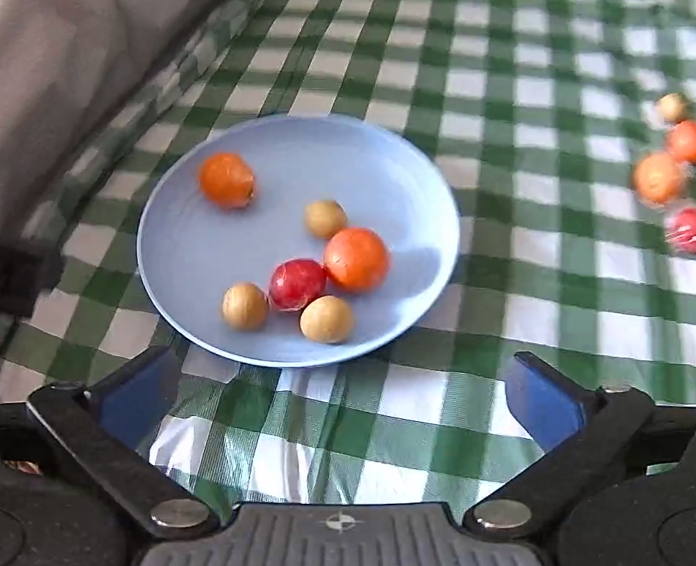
Question: Give the 3D distance separating pixel (165, 269) and the light blue plate at (407, 190). Tell me briefly.
Answer: I'd say 0.161 meters.

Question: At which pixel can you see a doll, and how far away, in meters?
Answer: I can't spot any doll.

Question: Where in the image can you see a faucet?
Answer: This image doesn't seem to have a faucet in it.

Question: Is a red fruit visible? Yes or no?
Answer: Yes

